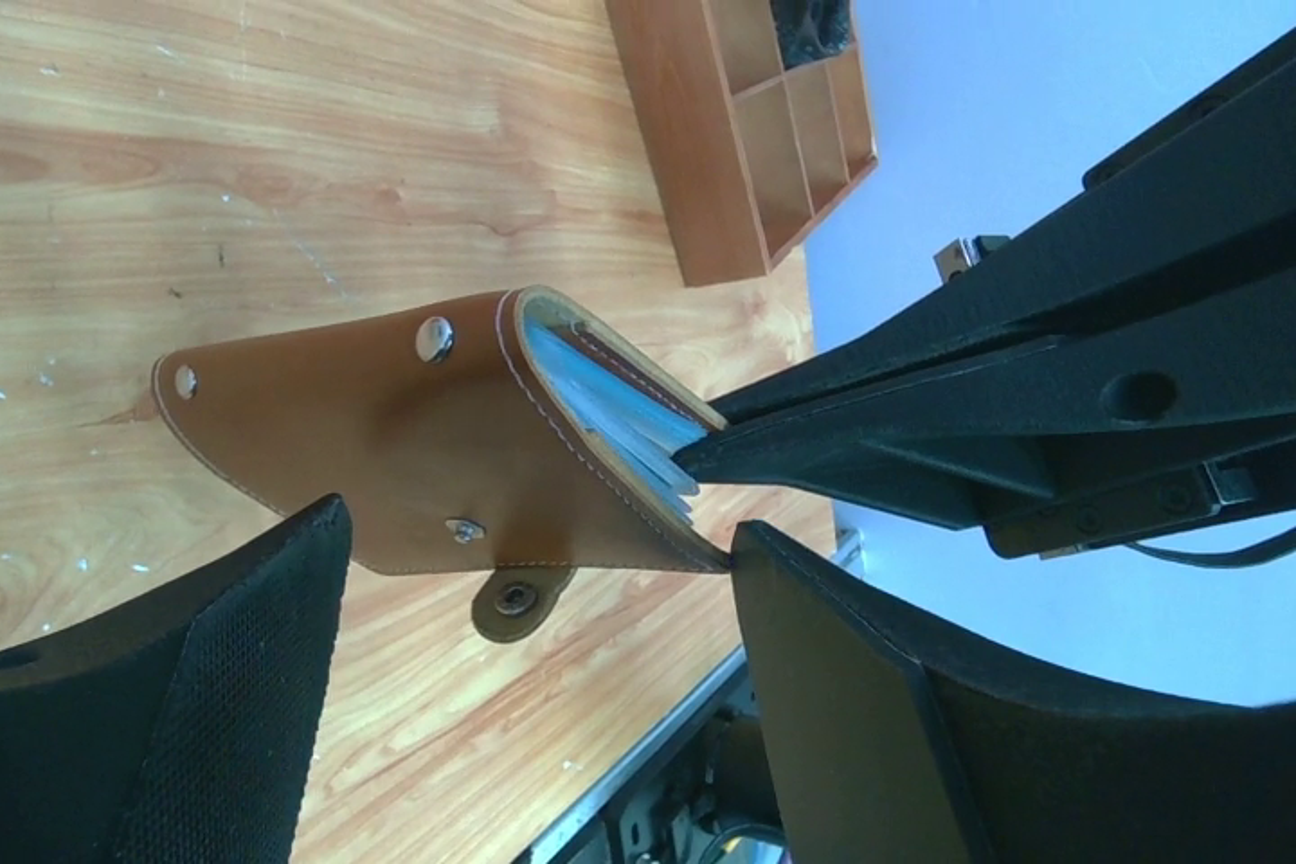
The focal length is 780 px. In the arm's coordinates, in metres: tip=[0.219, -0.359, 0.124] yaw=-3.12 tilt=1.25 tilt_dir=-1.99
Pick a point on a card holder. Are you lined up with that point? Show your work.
Card holder: pixel (396, 409)
Spot straight below the gripper: (543, 536)
Offset right in the image ≈ -0.031 m
Offset up in the image ≈ 0.021 m
Image right, in the arm's axes = (cos(yaw), sin(yaw)) = (cos(-3.12), sin(-3.12)) = (-1.000, -0.022)
Image up, in the arm's axes = (-sin(yaw), cos(yaw)) = (0.022, -1.000)
Move = offset right × image right + offset up × image up = -0.031 × (-1.000, -0.022) + 0.021 × (0.022, -1.000) = (0.031, -0.020) m
Goal = tip + move = (0.219, -0.359) + (0.031, -0.020) = (0.250, -0.379) m
Length of the move = √(0.031² + (-0.020)²) = 0.037 m
Lined up (within 0.02 m)? 0.037 ≥ 0.02, so no
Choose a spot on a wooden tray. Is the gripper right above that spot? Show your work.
Wooden tray: pixel (783, 116)
Spot straight below the gripper: (543, 536)
Offset right in the image ≈ 0.284 m
Offset up in the image ≈ 0.251 m
Image right, in the arm's axes = (cos(yaw), sin(yaw)) = (cos(-3.12), sin(-3.12)) = (-1.000, -0.022)
Image up, in the arm's axes = (-sin(yaw), cos(yaw)) = (0.022, -1.000)
Move = offset right × image right + offset up × image up = 0.284 × (-1.000, -0.022) + 0.251 × (0.022, -1.000) = (-0.278, -0.257) m
Goal = tip + move = (0.219, -0.359) + (-0.278, -0.257) = (-0.059, -0.616) m
Length of the move = √((-0.278)² + (-0.257)²) = 0.379 m
Lined up (within 0.02 m)? 0.379 ≥ 0.02, so no
